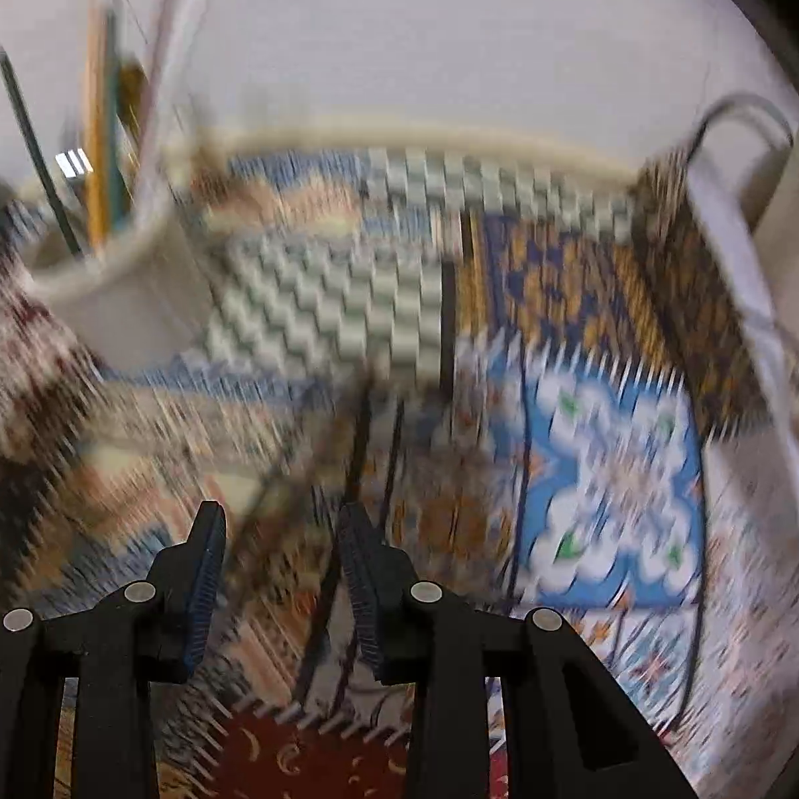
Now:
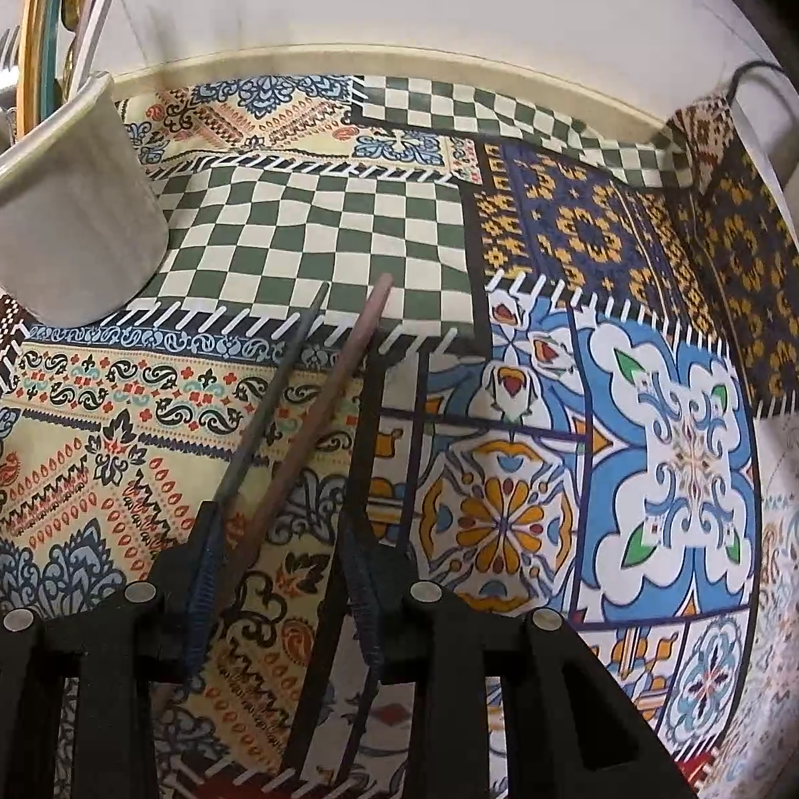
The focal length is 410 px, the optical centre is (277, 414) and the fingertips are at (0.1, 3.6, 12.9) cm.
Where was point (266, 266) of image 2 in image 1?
[287, 330]
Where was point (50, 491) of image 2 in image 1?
[126, 500]
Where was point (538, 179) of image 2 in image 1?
[512, 249]
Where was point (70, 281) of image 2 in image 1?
[138, 341]
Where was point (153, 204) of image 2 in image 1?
[199, 274]
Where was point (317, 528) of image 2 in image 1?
[321, 526]
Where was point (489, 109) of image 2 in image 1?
[476, 176]
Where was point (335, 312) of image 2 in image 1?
[338, 368]
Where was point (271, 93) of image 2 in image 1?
[292, 171]
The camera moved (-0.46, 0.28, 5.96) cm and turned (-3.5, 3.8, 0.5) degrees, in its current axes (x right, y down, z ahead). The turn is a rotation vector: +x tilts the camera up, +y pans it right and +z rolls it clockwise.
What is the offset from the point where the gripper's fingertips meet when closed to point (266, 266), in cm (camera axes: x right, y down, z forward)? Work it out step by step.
In image 1: (287, 330)
Lens distortion: too large to triangulate
Estimated depth ~ 16.3 cm
Right of the camera ~ -0.5 cm
Down from the camera ~ -6.2 cm
Offset = (right, down, depth) - fingertips = (-0.5, -6.2, 16.3) - (0.1, 3.6, 12.9) = (-0.6, -9.8, 3.4) cm
Between the fingers? no
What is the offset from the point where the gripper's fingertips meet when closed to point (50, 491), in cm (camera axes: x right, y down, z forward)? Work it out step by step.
In image 1: (126, 500)
Lens distortion: too large to triangulate
Estimated depth ~ 14.2 cm
Right of the camera ~ -8.9 cm
Down from the camera ~ 3.0 cm
Offset = (right, down, depth) - fingertips = (-8.9, 3.0, 14.2) - (0.1, 3.6, 12.9) = (-9.0, -0.6, 1.3) cm
Between the fingers? no
